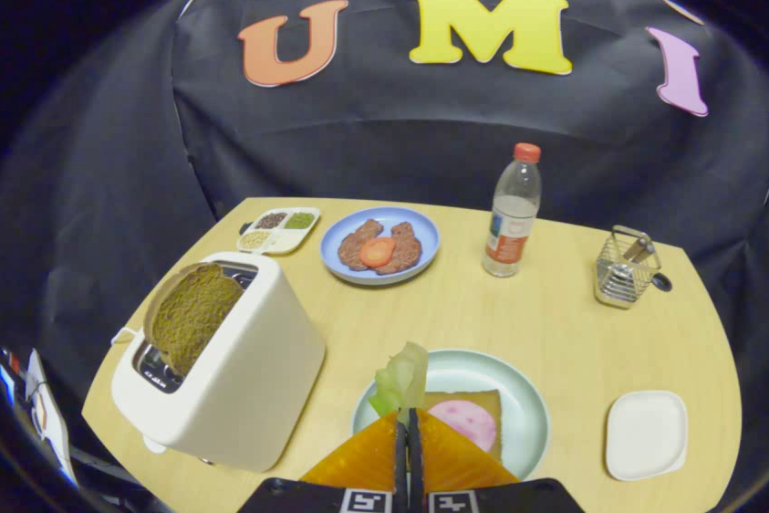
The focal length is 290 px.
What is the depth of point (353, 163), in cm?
68.7
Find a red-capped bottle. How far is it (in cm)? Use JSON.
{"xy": [518, 186], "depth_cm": 34.4}
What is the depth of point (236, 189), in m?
0.752
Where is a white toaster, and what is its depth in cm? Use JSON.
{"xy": [222, 413], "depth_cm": 16.8}
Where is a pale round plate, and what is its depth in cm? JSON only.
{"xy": [462, 369], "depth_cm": 33.0}
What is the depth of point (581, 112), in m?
0.471
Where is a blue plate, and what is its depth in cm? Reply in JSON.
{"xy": [389, 214], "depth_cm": 56.5}
